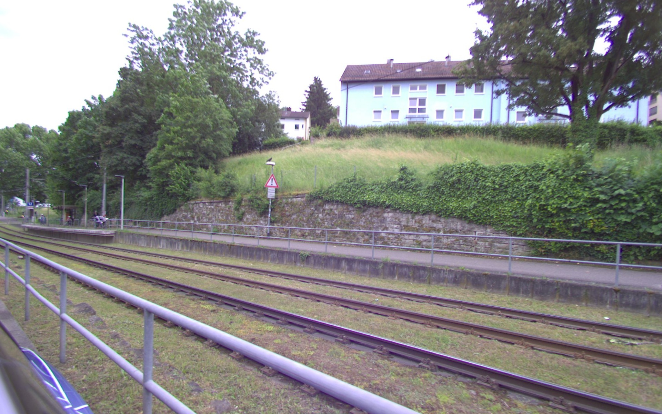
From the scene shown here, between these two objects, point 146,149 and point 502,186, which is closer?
point 502,186

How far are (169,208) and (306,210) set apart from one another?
14.7 m

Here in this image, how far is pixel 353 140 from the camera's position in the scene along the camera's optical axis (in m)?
30.4

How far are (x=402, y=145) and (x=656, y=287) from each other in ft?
62.8

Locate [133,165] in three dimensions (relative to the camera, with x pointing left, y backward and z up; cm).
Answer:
(1763, -3161, 363)

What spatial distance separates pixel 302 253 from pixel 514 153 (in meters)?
15.2

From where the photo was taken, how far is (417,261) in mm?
10349

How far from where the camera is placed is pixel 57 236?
129 ft

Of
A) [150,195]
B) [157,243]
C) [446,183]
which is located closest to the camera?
[446,183]

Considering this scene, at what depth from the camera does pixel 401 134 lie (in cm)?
3118

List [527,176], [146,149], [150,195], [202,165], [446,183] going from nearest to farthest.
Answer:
[527,176]
[446,183]
[202,165]
[150,195]
[146,149]

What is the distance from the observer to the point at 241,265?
47.4ft

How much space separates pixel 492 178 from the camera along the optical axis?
37.1 ft

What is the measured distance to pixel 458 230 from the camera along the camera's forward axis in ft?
39.2

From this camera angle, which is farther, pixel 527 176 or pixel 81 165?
pixel 81 165

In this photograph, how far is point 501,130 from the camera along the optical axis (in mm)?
27511

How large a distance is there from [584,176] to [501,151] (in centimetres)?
1310

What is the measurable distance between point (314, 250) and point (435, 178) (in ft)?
17.8

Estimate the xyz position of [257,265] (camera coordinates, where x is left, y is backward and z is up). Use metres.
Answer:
(2.82, -14.07, -2.38)

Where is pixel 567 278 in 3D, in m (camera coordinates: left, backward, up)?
(-5.54, -7.88, -1.61)

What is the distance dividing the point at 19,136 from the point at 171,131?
7958cm

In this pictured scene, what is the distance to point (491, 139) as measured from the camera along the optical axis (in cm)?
2473

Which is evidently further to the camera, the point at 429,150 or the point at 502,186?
the point at 429,150
